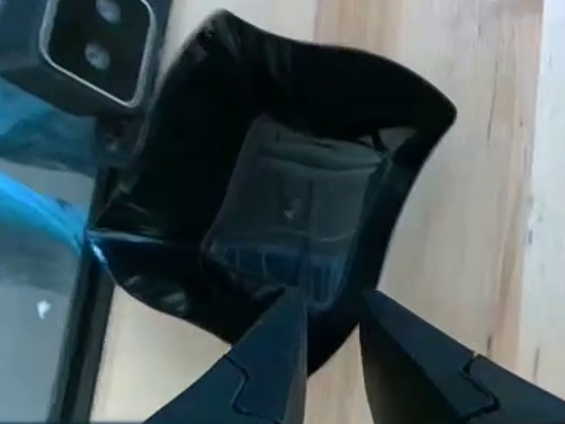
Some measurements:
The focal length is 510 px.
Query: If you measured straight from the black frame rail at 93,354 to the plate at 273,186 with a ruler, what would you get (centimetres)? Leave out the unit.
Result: 9.5
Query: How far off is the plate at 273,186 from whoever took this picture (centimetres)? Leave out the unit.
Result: 17.9
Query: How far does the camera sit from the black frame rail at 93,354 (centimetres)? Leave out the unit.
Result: 19.6
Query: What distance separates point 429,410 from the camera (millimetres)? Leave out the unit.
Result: 71
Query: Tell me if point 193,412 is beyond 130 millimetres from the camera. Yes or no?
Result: No
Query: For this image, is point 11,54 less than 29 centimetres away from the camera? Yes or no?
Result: Yes
